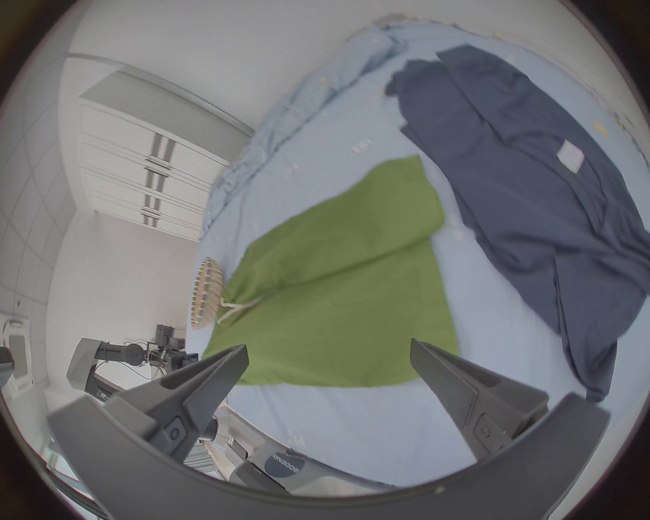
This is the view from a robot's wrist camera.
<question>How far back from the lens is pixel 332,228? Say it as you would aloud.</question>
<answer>twenty-six centimetres</answer>
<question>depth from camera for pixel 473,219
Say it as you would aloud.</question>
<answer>fifteen centimetres</answer>
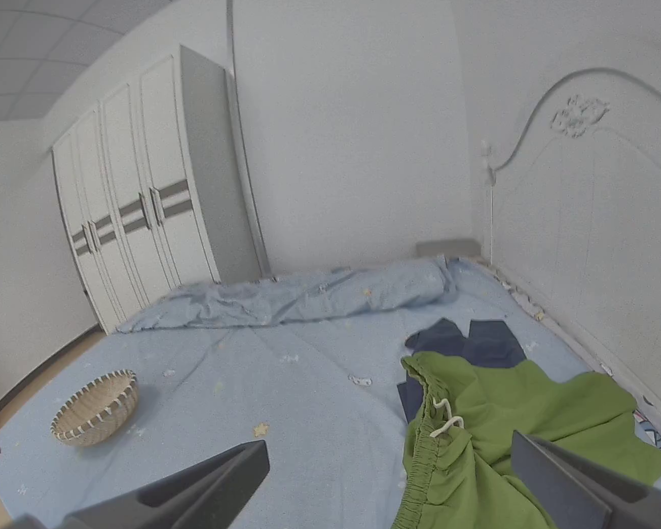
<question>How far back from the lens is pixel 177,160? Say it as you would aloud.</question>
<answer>one hundred forty-five centimetres</answer>
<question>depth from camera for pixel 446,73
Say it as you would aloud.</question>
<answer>one hundred forty-four centimetres</answer>
